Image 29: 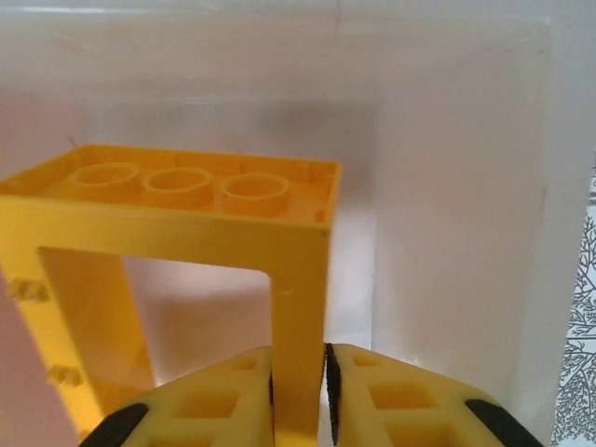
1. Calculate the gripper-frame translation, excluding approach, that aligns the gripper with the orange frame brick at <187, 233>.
Left by 20 millimeters; up by 44 millimeters.
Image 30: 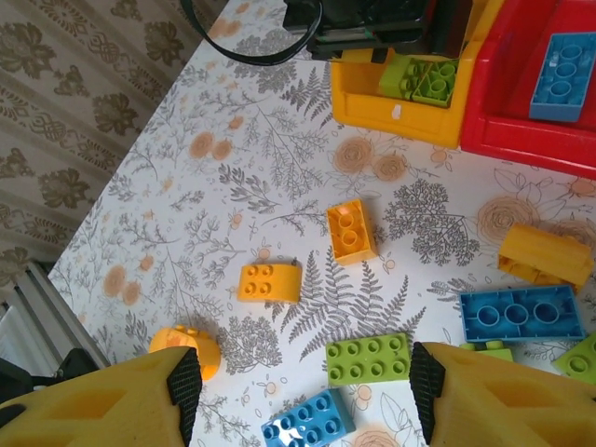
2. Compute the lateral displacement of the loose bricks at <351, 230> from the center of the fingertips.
Right by 42 millimeters.
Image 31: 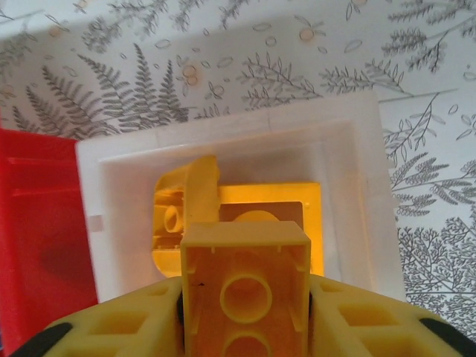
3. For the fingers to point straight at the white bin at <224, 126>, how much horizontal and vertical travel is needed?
Left by 7 millimeters; up by 42 millimeters.
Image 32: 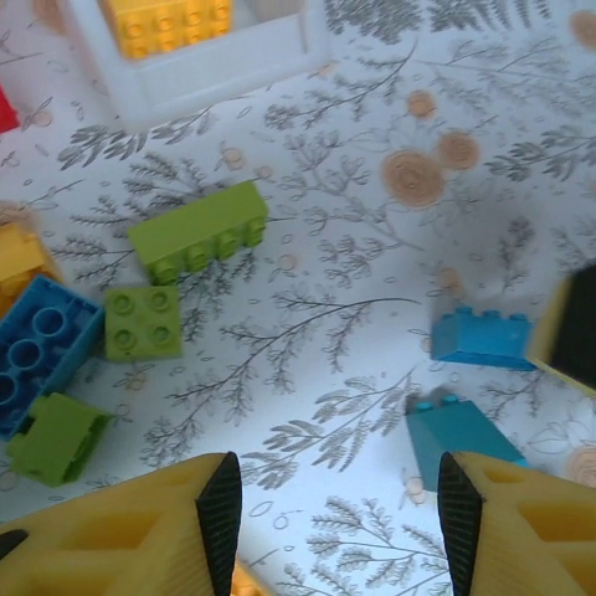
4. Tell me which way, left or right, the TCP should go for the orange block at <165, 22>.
Left.
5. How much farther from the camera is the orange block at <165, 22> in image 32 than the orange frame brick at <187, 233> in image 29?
196 millimeters.
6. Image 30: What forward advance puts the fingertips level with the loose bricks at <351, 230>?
200 millimeters.
